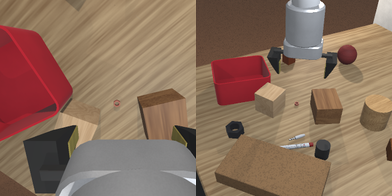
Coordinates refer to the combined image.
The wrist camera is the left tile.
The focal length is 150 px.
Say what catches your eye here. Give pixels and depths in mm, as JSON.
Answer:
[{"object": "bin", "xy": [6, 85], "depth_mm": 229}, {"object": "nut", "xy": [116, 105], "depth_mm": 224}, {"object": "cube", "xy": [80, 118], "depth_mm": 186}, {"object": "block", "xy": [162, 113], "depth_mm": 178}]

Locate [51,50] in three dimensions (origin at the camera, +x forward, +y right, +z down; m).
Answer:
(0.208, -0.063, -0.065)

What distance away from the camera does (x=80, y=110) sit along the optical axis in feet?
0.675

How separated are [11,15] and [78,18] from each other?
8.3cm

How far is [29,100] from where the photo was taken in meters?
0.234

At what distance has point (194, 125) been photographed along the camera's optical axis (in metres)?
0.226

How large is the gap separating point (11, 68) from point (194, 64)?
25.8 cm

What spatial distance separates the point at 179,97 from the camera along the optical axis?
0.174 metres

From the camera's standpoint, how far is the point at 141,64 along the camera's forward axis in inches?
7.93

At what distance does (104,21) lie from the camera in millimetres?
188

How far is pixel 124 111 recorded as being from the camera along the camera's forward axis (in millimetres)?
229

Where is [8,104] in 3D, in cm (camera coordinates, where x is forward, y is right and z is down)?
(23.9, -13.3, 0.9)

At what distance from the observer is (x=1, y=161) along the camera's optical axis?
28.5 cm

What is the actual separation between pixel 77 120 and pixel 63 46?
102 millimetres
